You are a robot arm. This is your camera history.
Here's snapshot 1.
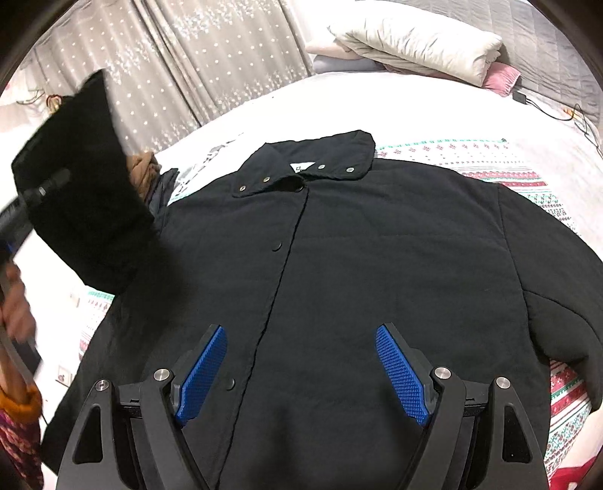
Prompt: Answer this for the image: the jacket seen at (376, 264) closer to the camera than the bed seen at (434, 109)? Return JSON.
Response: {"answer": true}

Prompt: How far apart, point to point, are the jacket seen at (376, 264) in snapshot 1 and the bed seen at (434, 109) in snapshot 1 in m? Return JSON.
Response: {"answer_m": 0.51}

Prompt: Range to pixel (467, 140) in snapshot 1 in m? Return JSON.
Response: {"answer_m": 0.31}

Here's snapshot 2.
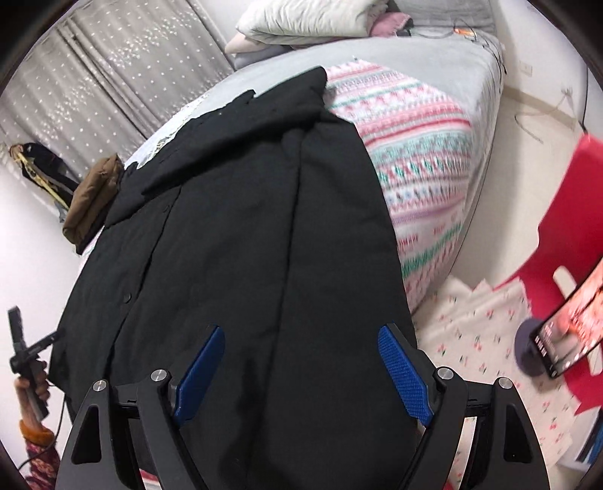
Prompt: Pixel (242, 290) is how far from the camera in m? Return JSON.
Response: {"answer_m": 0.17}

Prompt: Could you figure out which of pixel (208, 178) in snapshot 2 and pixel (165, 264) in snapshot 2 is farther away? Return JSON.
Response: {"answer": "pixel (208, 178) in snapshot 2"}

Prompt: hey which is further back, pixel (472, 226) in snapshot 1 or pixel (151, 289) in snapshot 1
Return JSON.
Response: {"answer": "pixel (151, 289) in snapshot 1"}

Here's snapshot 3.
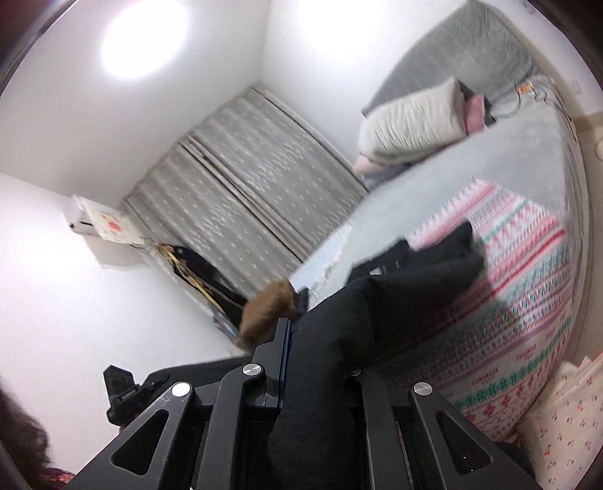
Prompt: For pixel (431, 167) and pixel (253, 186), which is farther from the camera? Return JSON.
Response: {"answer": "pixel (253, 186)"}

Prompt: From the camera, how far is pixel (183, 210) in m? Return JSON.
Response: {"answer_m": 2.50}

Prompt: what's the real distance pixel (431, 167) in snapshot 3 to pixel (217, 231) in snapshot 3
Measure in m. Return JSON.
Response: {"answer_m": 2.31}

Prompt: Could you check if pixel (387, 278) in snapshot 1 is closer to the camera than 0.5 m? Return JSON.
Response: {"answer": true}

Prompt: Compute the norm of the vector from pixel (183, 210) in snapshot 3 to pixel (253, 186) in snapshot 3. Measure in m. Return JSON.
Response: {"answer_m": 0.91}

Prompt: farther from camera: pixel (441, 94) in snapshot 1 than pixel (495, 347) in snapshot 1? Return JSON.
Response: {"answer": true}

